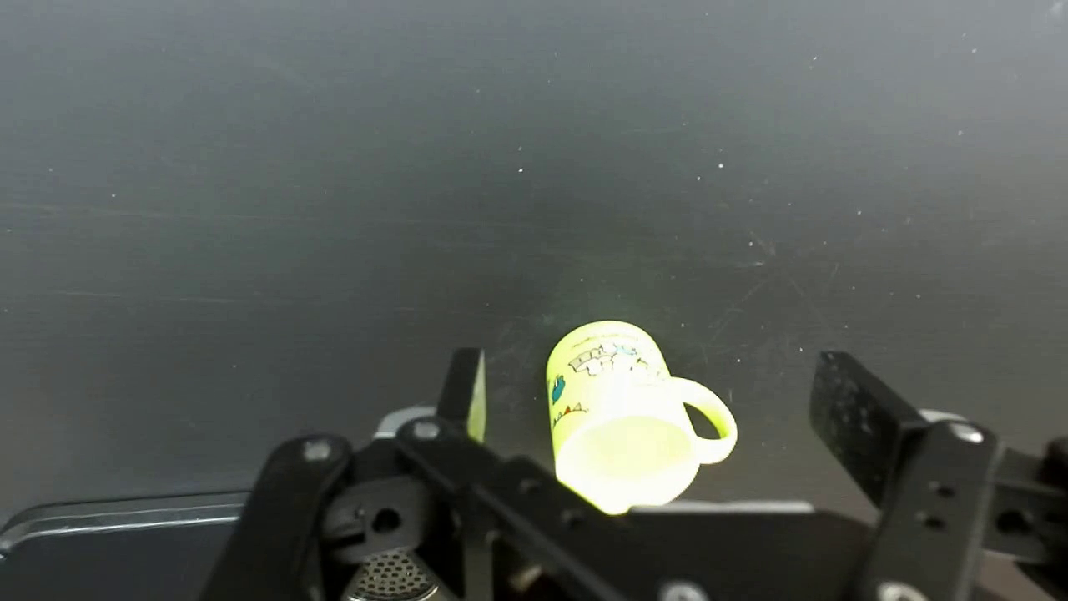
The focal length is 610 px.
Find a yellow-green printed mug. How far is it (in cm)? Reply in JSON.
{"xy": [612, 410], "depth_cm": 34.1}
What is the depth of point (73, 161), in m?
0.343
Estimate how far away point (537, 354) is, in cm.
43.4
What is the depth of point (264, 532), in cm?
8.8
